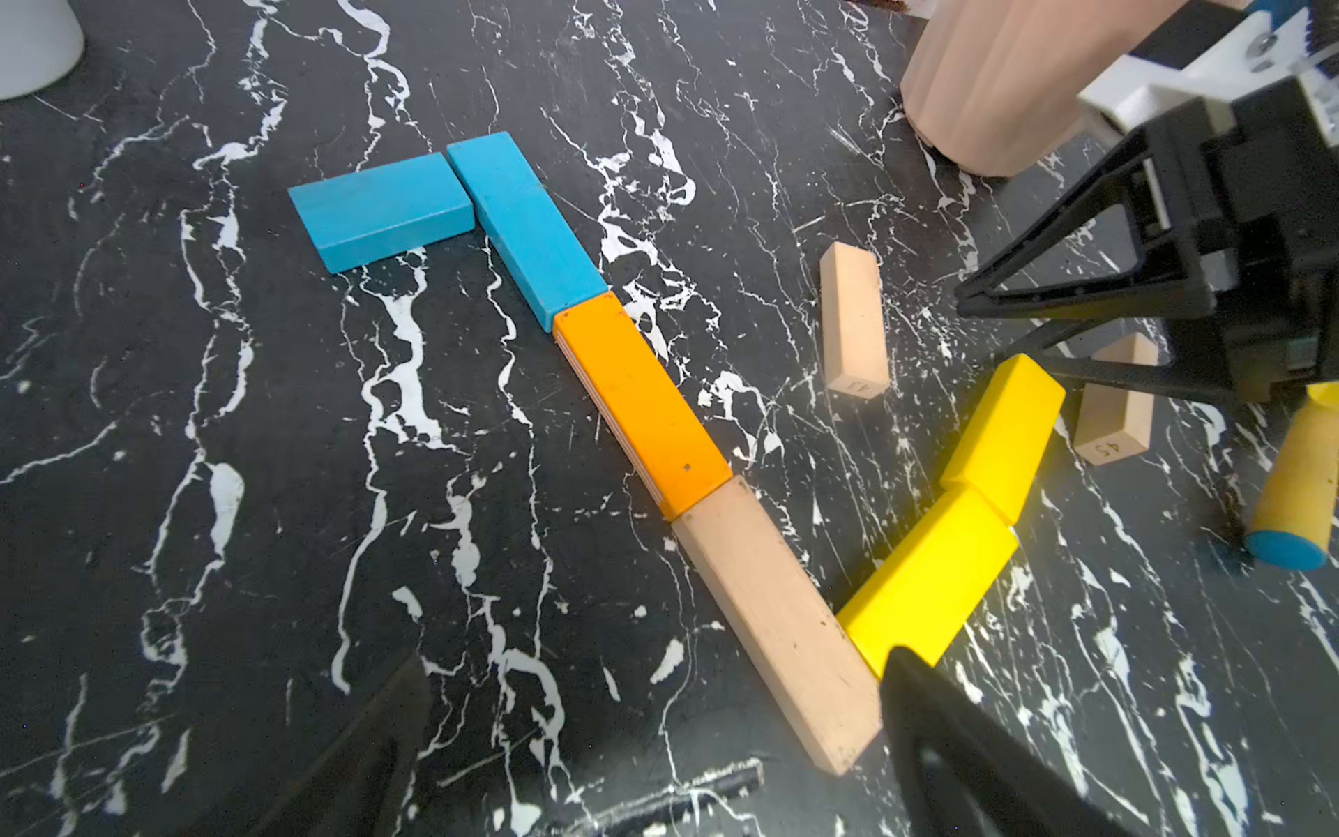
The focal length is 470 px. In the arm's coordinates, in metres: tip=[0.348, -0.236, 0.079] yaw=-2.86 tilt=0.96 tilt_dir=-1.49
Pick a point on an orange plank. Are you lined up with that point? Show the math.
Orange plank: at (642, 405)
Where the gripper would land, going straight down: (599, 666)
Gap right in the picture: about 0.009 m
Gap up in the picture: about 0.083 m
Picture right, in the arm's axes = (cos(yaw), sin(yaw)) = (cos(-2.86), sin(-2.86)) = (-0.961, -0.278)
Picture up, in the arm's axes = (-sin(yaw), cos(yaw)) = (0.278, -0.961)
Move = gap right * picture right + gap up * picture up = 0.009 * (-0.961, -0.278) + 0.083 * (0.278, -0.961) = (0.014, -0.082) m
New position = tip + move = (0.348, -0.236) + (0.014, -0.082) = (0.362, -0.318) m
Distance to move = sqrt(0.014^2 + (-0.082)^2) = 0.083 m
Lined up (within 0.02 m)? 0.083 >= 0.02, so no
